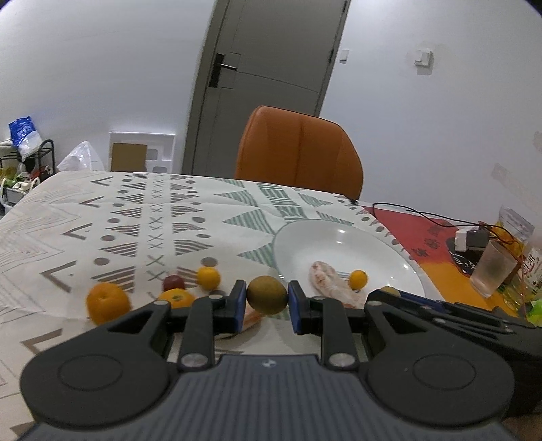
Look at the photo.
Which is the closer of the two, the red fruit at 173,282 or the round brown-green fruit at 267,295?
round brown-green fruit
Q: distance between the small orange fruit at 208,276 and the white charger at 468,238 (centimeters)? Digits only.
64
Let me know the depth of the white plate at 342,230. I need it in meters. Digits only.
0.36
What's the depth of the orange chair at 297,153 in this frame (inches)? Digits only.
32
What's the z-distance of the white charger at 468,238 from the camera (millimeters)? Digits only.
505
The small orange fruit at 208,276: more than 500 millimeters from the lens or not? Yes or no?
no
